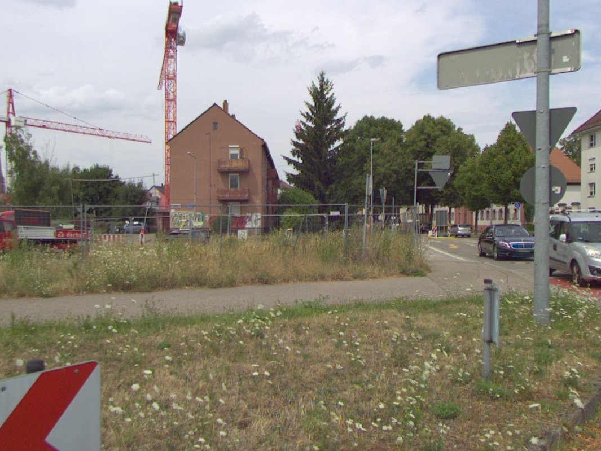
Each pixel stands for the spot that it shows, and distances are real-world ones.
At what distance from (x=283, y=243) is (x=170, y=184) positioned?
4135 centimetres

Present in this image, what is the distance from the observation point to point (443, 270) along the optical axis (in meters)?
17.2

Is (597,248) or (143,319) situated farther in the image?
(597,248)

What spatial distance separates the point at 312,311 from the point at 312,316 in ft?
1.62

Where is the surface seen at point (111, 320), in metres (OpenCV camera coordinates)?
(-2.75, 1.33, 7.96)

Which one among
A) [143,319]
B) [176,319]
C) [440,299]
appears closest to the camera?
[143,319]

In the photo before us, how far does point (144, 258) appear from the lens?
14.0 m

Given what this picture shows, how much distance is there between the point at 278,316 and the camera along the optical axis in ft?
28.4

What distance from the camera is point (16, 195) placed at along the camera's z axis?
64266 mm

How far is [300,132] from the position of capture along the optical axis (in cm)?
6645

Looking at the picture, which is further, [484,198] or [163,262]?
[484,198]

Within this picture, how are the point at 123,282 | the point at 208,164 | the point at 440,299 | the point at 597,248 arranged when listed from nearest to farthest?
the point at 440,299 < the point at 123,282 < the point at 597,248 < the point at 208,164

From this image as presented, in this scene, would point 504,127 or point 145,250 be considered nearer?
point 145,250

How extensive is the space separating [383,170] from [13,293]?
66222 mm

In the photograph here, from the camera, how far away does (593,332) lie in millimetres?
7433

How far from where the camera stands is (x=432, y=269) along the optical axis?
17.1 metres

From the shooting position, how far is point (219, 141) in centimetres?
5585

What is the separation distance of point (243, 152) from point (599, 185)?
40.0 meters

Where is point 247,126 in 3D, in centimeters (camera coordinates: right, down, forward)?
(-539, -953, 5588)

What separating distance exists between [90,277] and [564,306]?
370 inches

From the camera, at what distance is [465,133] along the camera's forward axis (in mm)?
77725

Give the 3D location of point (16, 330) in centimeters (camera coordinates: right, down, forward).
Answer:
(-391, 139, 745)

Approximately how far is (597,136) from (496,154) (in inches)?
641
